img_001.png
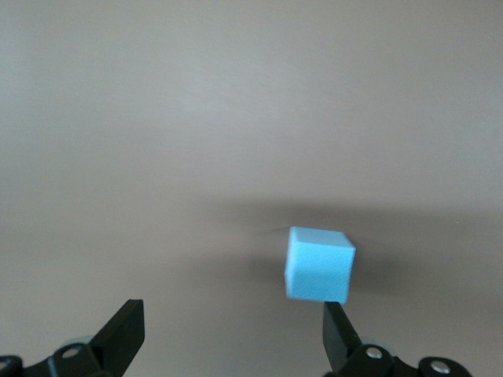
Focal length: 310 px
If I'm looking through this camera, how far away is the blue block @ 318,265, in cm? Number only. 29.2
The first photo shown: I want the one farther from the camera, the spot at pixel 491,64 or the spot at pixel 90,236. spot at pixel 90,236
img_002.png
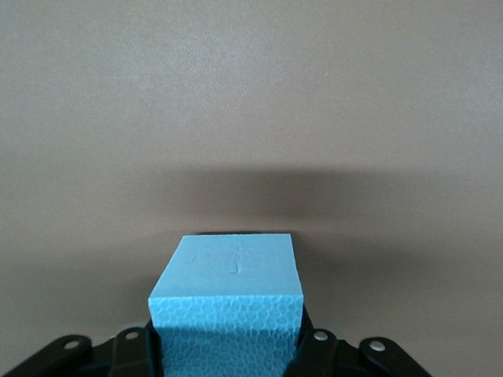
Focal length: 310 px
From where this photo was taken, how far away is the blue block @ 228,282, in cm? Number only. 12.1
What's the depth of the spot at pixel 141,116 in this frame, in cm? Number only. 17.4
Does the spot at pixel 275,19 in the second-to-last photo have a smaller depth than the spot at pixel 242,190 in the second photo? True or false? false
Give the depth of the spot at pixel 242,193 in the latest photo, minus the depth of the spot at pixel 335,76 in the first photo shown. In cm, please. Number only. -14.7
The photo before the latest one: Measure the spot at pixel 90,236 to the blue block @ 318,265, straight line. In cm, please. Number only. 28.2
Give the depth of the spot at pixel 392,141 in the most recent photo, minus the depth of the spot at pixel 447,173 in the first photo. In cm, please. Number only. -16.3
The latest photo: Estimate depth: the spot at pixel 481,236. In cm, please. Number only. 19.4
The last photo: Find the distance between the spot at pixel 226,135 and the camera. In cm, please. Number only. 17.8
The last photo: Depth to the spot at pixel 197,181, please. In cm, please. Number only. 18.4
